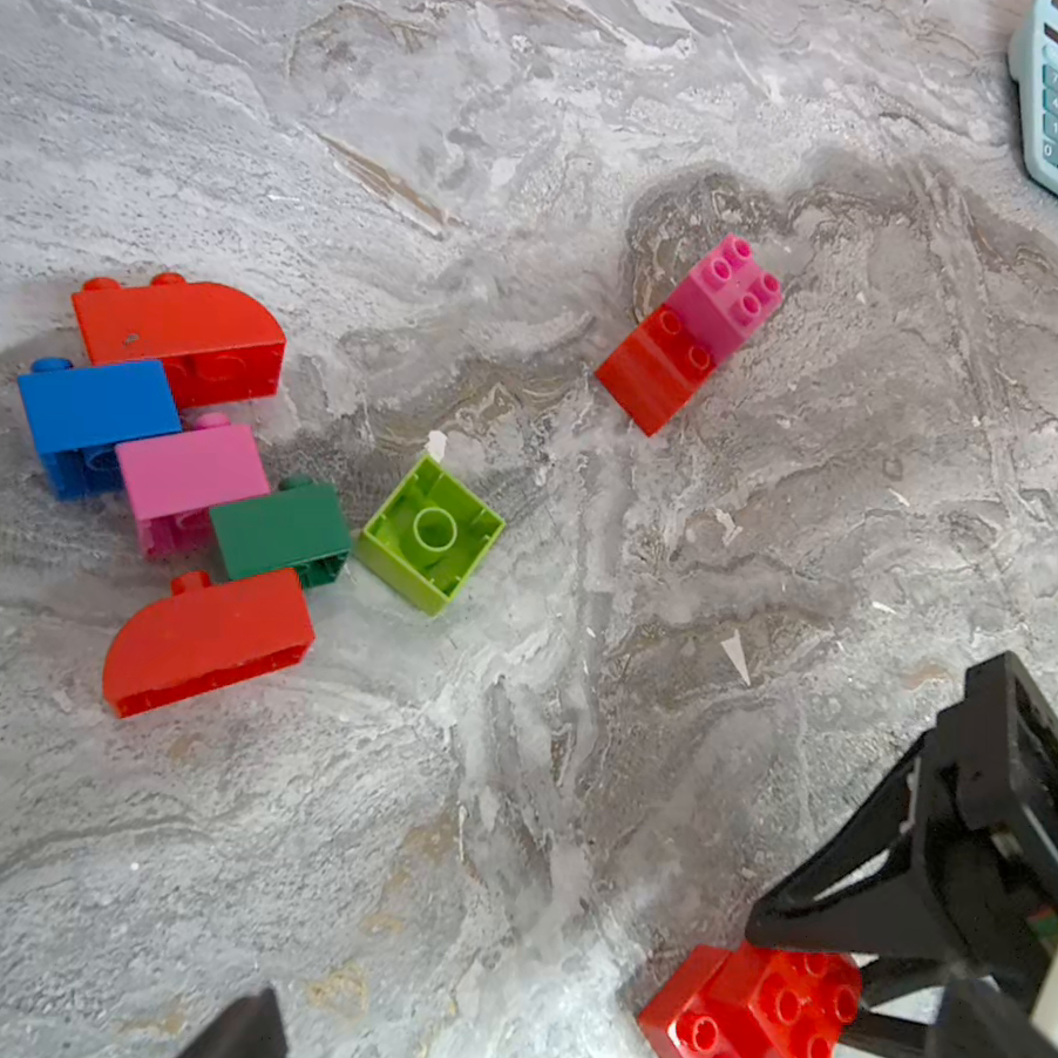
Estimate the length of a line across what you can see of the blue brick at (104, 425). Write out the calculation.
True size ≈ 3.1 cm
Edges: (91, 367), (119, 489)
Size in pixels = sqrt((119 - 91)^2 + (489 - 367)^2) = 125 px
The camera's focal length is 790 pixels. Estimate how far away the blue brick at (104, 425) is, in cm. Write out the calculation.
Depth = focal length * true size / size in pixels = 790 * 3.1 / 125 = 19.6 cm
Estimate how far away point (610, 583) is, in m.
0.281
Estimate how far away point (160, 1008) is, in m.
0.192
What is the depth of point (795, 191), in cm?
38.8
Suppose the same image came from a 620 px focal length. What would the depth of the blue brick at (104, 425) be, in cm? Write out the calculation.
Depth = focal length * true size / size in pixels = 620 * 3.1 / 125 = 15.4 cm
